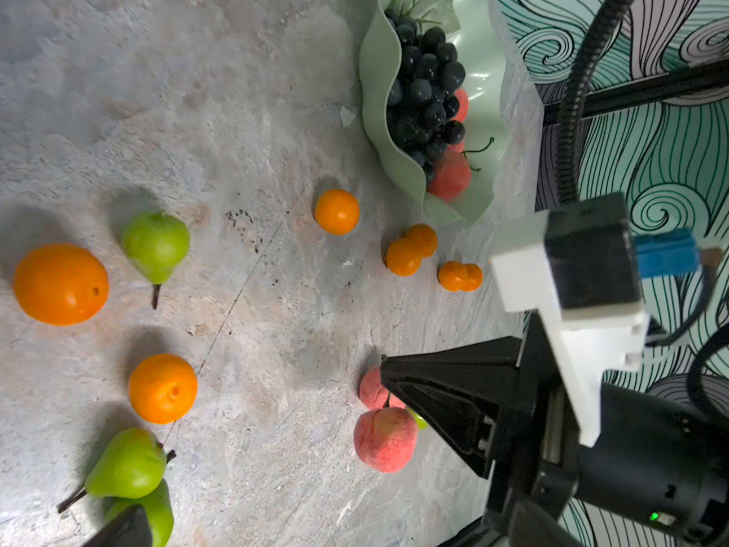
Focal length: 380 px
Is the breadth of the green pear @ (127, 472) smaller than 1 centimeter? Return a boolean.
Answer:
False
From where this photo was taken, how far away is the green pear @ (127, 472)?
Answer:
17.2 centimeters
As seen in the photo, which lies farther from the camera: the pale green fruit bowl or the orange @ (59, 282)?
Answer:
The pale green fruit bowl
